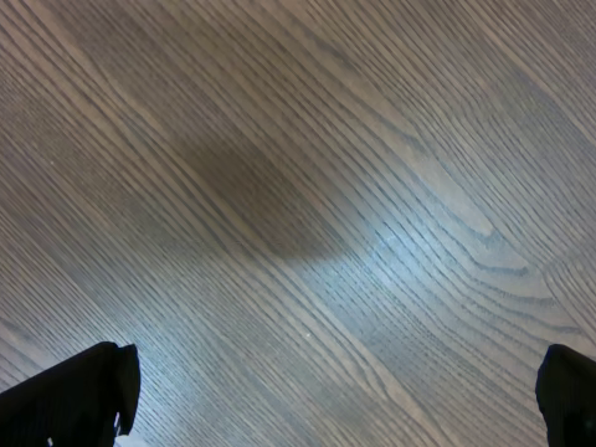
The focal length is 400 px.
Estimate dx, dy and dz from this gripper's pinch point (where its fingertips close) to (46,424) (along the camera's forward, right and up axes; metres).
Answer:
(-0.019, -0.051, -0.003)

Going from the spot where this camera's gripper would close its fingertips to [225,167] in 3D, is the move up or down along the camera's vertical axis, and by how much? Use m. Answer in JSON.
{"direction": "up", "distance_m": 0.071}

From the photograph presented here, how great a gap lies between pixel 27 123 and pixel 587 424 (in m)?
0.317

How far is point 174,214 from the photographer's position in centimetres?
27.4

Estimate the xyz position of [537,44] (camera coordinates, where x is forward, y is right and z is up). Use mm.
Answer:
(260, 161, 121)

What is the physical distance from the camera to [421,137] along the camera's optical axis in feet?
0.877

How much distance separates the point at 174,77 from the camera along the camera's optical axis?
0.265m

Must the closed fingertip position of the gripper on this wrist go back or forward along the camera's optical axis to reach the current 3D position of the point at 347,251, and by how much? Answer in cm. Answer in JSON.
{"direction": "forward", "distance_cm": 18.1}

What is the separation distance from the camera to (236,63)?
0.865 ft

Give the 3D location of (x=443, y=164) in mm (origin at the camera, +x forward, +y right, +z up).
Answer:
(269, 100, 40)

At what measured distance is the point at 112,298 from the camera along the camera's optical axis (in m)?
0.280

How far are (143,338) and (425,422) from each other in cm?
21.0

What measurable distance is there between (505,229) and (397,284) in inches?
3.36

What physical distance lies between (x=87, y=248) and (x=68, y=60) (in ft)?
0.399

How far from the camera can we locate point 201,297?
0.280 meters

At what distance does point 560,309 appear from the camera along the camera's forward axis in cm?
27.9

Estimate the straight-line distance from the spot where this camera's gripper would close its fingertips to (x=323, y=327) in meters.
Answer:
0.191

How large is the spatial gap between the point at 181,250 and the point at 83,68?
0.131 metres

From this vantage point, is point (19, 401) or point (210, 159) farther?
point (210, 159)

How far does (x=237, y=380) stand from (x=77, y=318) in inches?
4.61

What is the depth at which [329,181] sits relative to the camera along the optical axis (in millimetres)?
271

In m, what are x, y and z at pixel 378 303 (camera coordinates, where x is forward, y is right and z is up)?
(0.279, 0.056, -0.056)

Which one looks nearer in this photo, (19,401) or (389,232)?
(19,401)

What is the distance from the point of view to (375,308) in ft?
0.918

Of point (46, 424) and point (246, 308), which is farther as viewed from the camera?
point (246, 308)
